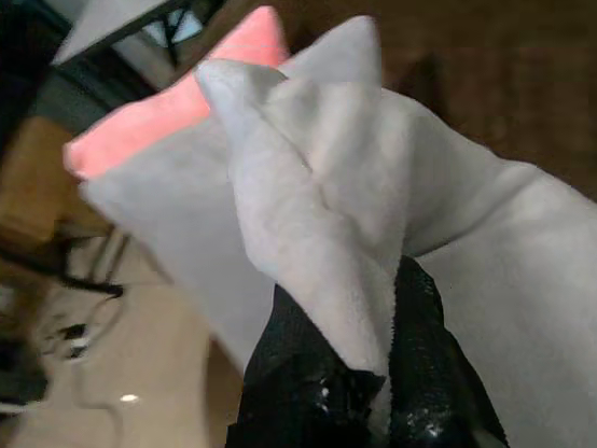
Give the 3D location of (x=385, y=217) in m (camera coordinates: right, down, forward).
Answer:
(0.015, -0.001, 0.074)

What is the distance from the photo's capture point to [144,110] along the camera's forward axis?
1.606ft

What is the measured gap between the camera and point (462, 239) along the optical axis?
11.2cm

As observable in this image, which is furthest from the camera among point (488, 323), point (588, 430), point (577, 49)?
point (577, 49)

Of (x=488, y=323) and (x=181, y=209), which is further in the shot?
(x=181, y=209)

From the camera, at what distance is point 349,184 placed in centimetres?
7.4

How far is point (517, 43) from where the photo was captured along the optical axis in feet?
1.133

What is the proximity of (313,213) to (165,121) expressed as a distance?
439mm

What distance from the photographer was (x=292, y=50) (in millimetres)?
514

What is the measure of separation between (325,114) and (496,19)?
0.337 metres

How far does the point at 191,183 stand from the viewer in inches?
14.25

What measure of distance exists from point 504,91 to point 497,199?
0.305m

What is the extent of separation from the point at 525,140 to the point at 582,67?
0.074 m

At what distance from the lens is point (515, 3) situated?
0.338 metres

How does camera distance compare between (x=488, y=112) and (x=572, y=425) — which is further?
(x=488, y=112)

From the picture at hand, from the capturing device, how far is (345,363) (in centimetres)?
5.7

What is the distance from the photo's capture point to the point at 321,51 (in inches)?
14.86

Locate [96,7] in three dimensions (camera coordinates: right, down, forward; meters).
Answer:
(-0.411, -0.442, 0.914)

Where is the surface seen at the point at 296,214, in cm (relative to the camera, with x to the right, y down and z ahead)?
(0.0, -0.1, 6.6)

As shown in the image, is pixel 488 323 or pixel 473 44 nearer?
pixel 488 323

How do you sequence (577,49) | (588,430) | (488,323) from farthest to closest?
1. (577,49)
2. (488,323)
3. (588,430)

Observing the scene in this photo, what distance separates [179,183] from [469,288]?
0.300m
